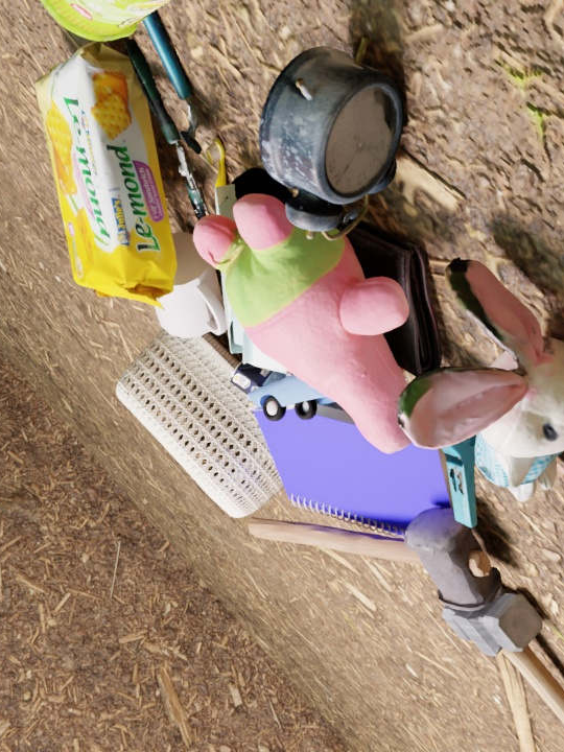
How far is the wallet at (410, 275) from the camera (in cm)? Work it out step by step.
Edge pixels: (363, 222), (420, 375)
Actual span ≈ 12.7 cm
Span in the image = sqrt((420 - 363)^2 + (375 - 222)^2) = 163 px
Focal length ≈ 960 px
Distance from the camera = focal length * actual span / span in the image = 960 * 12.7 / 163 = 74.8 cm
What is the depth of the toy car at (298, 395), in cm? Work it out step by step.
Edge pixels: (233, 383), (347, 411)
Actual span ≈ 10.4 cm
Span in the image = sqrt((347 - 233)^2 + (411 - 383)^2) = 117 px
Distance from the camera = focal length * actual span / span in the image = 960 * 10.4 / 117 = 85.3 cm
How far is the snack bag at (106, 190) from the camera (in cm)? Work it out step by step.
Edge pixels: (92, 42), (143, 303)
Actual span ≈ 25.6 cm
Span in the image = sqrt((143 - 92)^2 + (303 - 42)^2) = 266 px
Distance from the camera = focal length * actual span / span in the image = 960 * 25.6 / 266 = 92.4 cm
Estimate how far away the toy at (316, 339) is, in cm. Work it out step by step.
Edge pixels: (195, 245), (411, 441)
Actual span ≈ 21.9 cm
Span in the image = sqrt((411 - 195)^2 + (441 - 245)^2) = 292 px
Distance from the camera = focal length * actual span / span in the image = 960 * 21.9 / 292 = 72.0 cm
